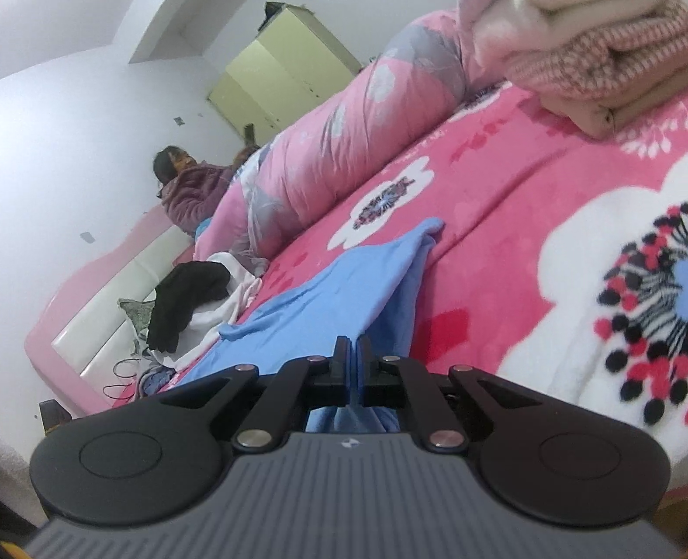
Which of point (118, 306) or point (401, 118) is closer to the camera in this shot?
point (401, 118)

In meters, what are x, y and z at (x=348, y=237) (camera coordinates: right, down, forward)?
(0.008, -0.076, 0.584)

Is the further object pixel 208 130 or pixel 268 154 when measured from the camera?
pixel 208 130

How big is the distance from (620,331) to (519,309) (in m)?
0.07

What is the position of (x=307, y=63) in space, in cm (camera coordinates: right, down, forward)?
(-27.7, -157.4, 200.4)

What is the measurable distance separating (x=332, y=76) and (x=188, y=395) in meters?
2.45

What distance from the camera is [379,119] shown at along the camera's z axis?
730 mm

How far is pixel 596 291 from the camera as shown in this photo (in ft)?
0.42

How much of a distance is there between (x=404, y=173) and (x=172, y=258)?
1.42m

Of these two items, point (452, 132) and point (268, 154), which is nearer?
point (452, 132)

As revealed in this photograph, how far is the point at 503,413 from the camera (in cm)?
6.3

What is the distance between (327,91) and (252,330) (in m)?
2.17

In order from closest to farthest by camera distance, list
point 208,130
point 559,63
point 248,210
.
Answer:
point 559,63
point 248,210
point 208,130

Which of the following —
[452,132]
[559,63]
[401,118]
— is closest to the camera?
[559,63]

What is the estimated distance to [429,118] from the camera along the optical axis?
0.74 metres

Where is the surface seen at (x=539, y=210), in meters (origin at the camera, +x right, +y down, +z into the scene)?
(0.159, -0.056, 0.228)

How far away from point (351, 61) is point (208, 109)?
126.9 cm

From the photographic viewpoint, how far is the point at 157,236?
1.61 metres

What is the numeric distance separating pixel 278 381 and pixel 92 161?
2.19m

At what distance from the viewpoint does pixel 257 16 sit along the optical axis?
2150 mm

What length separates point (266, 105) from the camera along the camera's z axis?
224.8 centimetres

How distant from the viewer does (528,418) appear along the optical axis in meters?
0.06

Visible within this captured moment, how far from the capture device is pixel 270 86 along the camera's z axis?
215.6cm
